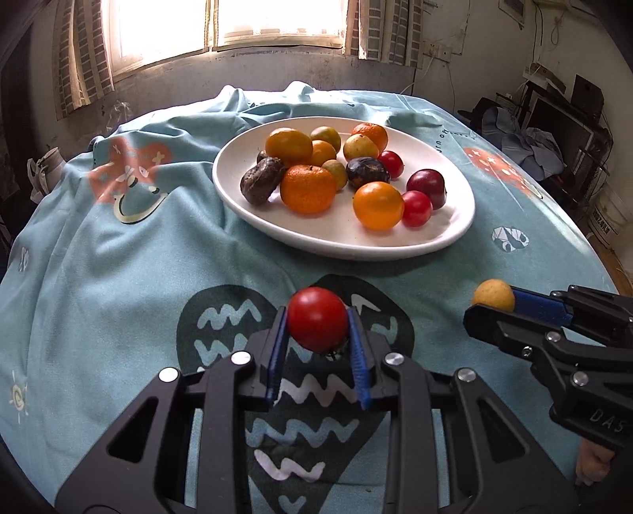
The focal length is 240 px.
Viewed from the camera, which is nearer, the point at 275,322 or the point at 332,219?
the point at 275,322

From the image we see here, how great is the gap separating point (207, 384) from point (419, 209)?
18.1 cm

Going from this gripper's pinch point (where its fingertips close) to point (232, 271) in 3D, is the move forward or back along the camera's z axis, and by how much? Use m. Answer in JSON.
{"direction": "forward", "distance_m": 0.020}

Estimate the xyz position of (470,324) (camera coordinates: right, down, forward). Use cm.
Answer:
(7.6, 3.6, 9.9)

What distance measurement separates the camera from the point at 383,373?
0.246 feet

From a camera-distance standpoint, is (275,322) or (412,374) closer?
(412,374)

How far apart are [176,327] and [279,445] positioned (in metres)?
0.093

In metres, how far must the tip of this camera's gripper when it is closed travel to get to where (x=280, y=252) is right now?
0.055

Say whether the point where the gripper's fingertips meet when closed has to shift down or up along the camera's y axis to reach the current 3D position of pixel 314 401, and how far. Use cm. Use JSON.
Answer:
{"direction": "down", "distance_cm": 4.6}

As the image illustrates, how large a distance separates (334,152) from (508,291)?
19.7 centimetres

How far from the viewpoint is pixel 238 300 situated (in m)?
0.144

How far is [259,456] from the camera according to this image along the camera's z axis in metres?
0.087

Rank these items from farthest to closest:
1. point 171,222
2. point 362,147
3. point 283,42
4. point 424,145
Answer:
1. point 283,42
2. point 424,145
3. point 362,147
4. point 171,222

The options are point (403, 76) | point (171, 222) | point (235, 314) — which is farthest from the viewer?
point (403, 76)

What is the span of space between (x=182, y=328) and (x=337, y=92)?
60.0cm

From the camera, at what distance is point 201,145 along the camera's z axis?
0.259 metres

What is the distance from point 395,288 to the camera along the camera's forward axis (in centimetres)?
15.6

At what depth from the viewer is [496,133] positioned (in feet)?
2.508

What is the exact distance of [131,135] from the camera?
22.6 cm

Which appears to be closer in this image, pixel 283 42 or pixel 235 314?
pixel 235 314

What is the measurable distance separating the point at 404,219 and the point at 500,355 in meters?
0.131

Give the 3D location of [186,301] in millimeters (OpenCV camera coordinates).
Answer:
(-84, 33, 138)

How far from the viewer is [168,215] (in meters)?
0.190

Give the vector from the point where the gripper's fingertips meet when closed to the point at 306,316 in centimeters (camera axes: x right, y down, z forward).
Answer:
(-0.4, -0.6, -2.8)

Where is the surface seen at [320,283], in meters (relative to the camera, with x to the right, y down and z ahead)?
(0.002, 0.021, 0.157)

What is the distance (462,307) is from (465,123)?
4.001ft

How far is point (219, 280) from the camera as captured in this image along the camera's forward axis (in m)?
0.150
